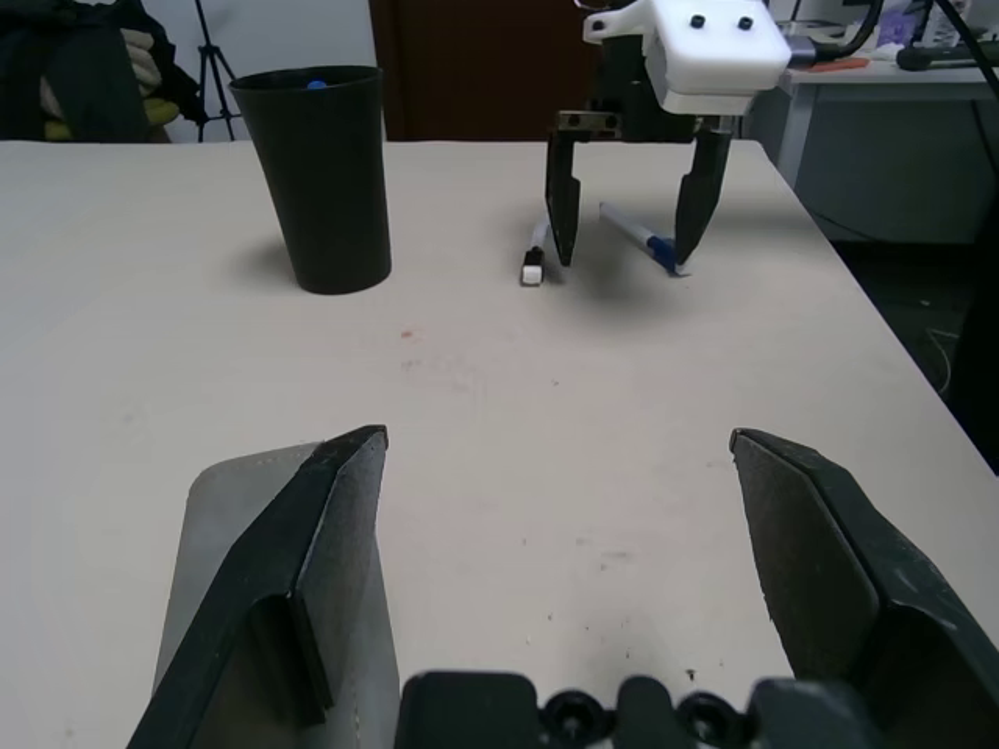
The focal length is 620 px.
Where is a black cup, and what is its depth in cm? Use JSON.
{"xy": [314, 117], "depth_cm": 29.7}
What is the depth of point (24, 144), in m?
0.764
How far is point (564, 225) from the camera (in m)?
0.350
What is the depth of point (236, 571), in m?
0.078
